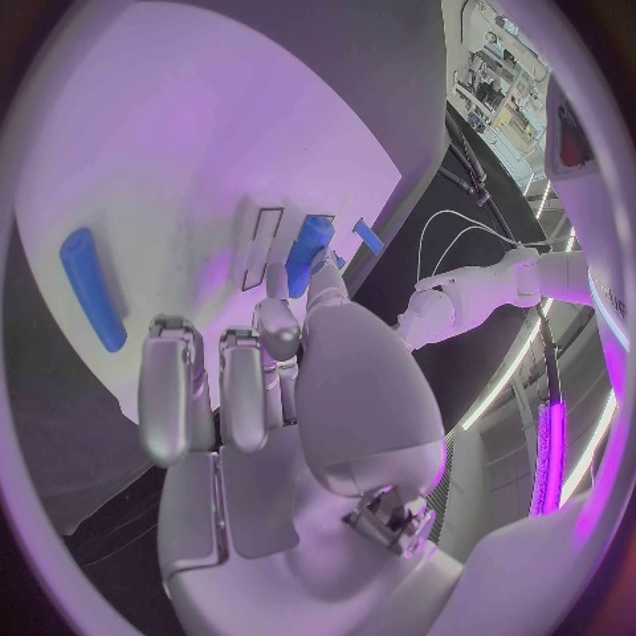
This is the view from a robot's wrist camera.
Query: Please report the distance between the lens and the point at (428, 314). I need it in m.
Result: 0.286 metres
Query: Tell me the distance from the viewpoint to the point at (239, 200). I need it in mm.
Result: 86 millimetres
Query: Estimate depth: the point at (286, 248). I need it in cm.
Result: 13.0 centimetres
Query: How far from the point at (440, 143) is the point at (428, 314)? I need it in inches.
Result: 14.3 inches
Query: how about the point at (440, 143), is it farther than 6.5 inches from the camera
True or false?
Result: True
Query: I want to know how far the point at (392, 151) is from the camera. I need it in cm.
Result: 16.8 centimetres
